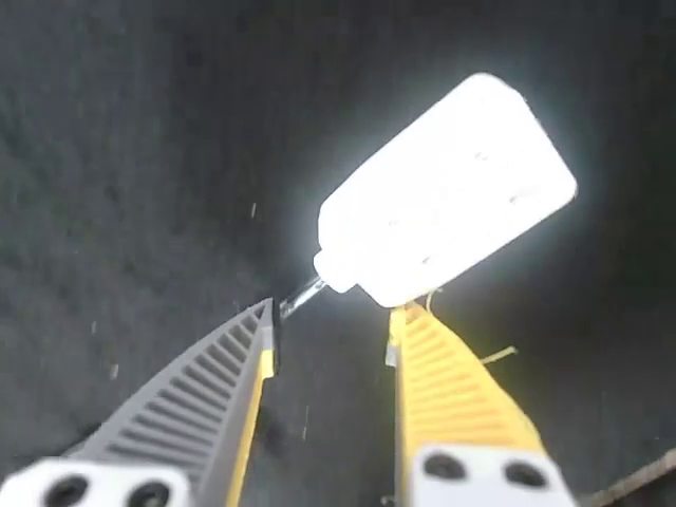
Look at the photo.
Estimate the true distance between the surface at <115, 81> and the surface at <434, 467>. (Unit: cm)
roughly 10.6 cm
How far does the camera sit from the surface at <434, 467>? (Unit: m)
roughly 0.075 m
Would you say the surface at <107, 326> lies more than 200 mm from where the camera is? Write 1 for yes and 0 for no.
0
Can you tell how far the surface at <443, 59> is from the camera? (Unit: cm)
roughly 11.2 cm
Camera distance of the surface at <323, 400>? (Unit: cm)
roughly 15.1 cm
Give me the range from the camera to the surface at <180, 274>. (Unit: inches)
roughly 5.3 in
